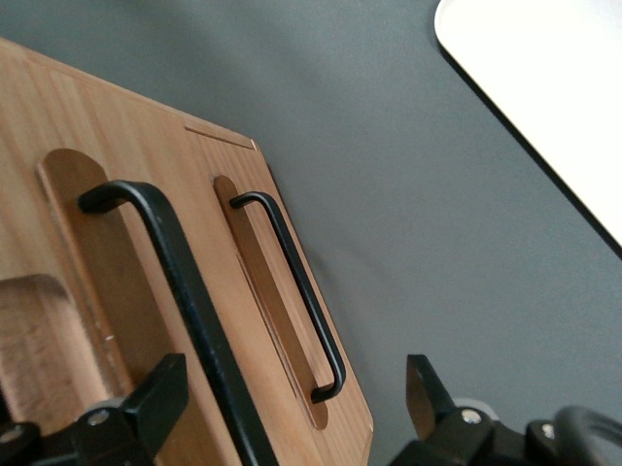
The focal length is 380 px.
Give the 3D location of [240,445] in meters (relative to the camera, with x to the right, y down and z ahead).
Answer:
(-0.026, 0.073, 0.129)

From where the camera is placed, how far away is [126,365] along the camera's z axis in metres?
0.13

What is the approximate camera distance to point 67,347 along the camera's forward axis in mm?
122

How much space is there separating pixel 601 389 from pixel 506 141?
24.9 cm

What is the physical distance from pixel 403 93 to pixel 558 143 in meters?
0.15

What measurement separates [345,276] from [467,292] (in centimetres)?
12.4

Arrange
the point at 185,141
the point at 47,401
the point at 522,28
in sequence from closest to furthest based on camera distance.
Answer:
the point at 47,401 → the point at 185,141 → the point at 522,28

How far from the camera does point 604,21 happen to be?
0.32 m

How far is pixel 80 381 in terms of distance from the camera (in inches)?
4.77

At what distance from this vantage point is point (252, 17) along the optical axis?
40.0 cm

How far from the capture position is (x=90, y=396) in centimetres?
12.2

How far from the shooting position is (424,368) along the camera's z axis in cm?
12.5

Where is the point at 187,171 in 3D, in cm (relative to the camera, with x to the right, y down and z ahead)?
(-8.0, -3.9, 23.4)

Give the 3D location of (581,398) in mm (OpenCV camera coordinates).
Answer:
(252, 157, 351)

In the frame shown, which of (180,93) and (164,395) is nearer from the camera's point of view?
(164,395)

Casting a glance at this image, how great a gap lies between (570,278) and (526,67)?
0.652 feet

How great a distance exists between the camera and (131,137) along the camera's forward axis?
0.19 m

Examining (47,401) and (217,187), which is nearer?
(47,401)

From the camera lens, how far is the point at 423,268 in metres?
0.38

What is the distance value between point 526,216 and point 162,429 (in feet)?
1.14

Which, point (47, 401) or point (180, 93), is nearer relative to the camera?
point (47, 401)

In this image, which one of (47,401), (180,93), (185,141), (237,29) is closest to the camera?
(47,401)

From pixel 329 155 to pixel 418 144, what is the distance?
90 mm
